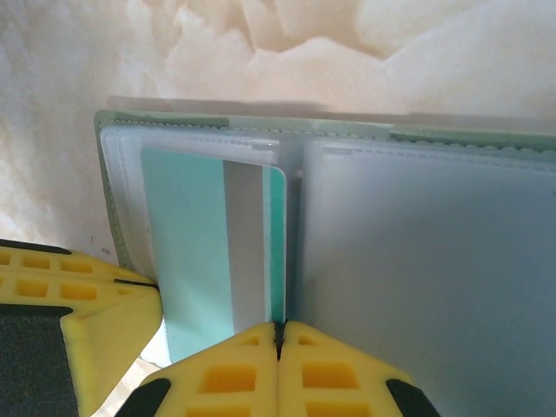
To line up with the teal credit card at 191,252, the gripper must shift left.
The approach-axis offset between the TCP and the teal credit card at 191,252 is 2.3 cm.
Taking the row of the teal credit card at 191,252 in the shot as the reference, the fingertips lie below it.
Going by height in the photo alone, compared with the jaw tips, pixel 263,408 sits lower.
